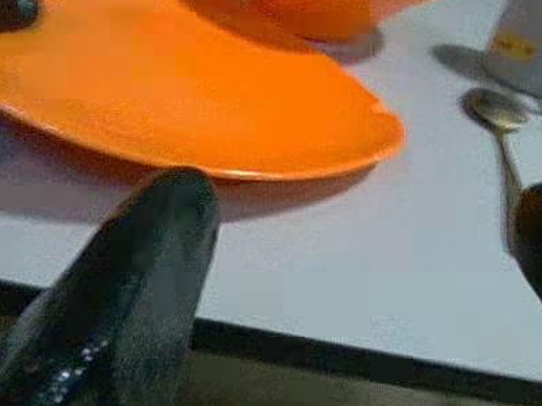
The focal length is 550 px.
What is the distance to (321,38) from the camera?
1.259 feet

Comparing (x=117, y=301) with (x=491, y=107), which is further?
(x=491, y=107)

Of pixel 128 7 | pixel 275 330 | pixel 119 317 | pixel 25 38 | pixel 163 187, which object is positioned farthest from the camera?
pixel 128 7

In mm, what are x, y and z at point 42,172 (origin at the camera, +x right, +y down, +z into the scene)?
(-83, -12, 210)

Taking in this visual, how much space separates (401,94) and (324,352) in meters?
0.21

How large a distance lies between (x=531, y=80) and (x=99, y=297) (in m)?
0.40

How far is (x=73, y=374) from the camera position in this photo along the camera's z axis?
5.5 cm

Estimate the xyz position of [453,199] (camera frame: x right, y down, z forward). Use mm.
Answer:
(87, -2, 255)

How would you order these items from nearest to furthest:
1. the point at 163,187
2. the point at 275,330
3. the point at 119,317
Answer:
the point at 119,317 → the point at 163,187 → the point at 275,330

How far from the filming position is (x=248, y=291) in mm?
186

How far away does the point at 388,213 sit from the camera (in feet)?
0.77

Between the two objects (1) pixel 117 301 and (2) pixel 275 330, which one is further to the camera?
(2) pixel 275 330

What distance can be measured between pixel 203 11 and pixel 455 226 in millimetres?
214

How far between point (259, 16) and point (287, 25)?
22 mm

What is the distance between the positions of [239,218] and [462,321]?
90 mm

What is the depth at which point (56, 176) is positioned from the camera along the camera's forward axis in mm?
210

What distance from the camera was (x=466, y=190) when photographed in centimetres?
26.4

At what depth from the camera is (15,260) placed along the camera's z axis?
0.581ft

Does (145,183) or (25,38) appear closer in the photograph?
(145,183)

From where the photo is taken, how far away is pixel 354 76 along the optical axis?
1.153ft

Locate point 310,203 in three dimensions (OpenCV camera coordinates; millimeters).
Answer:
(17, 0, 230)

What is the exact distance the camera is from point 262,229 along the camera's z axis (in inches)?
8.34

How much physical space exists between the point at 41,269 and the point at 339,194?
0.394ft
